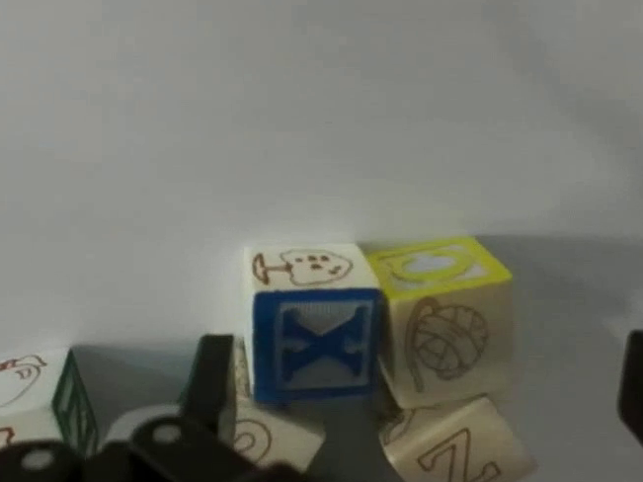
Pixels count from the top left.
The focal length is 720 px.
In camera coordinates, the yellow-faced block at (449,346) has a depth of 6.7 inches.
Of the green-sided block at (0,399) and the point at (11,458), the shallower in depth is the point at (11,458).
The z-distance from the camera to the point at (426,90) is 7.1 inches.
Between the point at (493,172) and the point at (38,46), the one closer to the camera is the point at (38,46).
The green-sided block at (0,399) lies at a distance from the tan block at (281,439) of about 2.7 inches.
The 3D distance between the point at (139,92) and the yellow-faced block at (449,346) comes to 3.7 inches.
